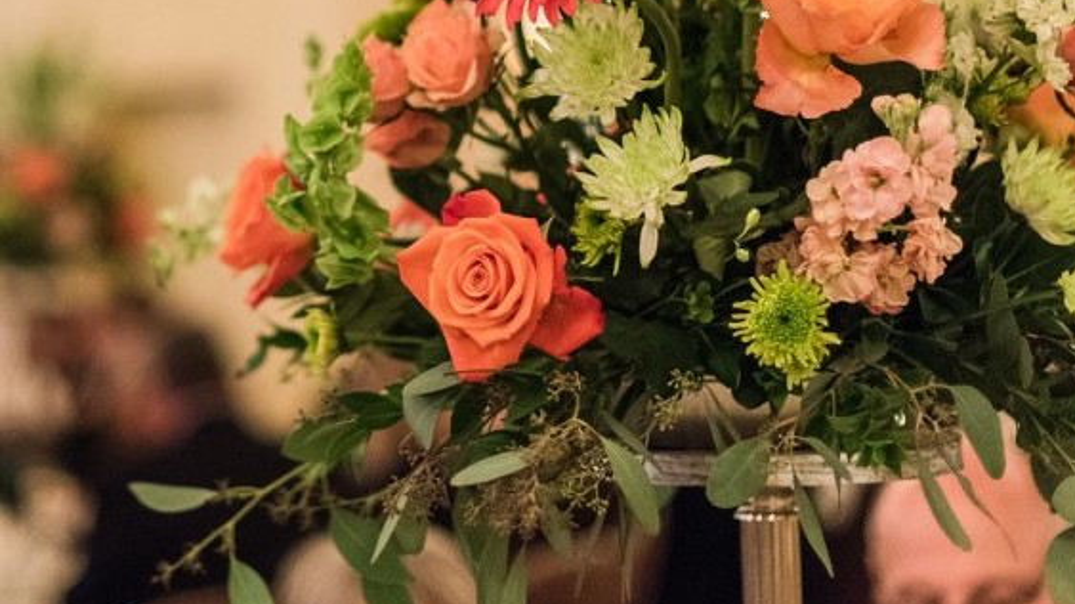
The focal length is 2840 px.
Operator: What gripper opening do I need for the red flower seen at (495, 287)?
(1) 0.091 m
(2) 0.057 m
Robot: (1) 0.091 m
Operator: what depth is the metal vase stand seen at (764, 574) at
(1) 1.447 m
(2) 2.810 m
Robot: (1) 1.447 m
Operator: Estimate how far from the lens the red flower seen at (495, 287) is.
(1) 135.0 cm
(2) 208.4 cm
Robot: (1) 135.0 cm
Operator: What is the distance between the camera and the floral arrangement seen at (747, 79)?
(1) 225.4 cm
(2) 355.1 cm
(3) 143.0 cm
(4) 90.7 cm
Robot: (3) 143.0 cm
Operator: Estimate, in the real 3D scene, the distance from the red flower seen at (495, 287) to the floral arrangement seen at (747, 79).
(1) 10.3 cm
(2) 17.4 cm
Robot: (2) 17.4 cm
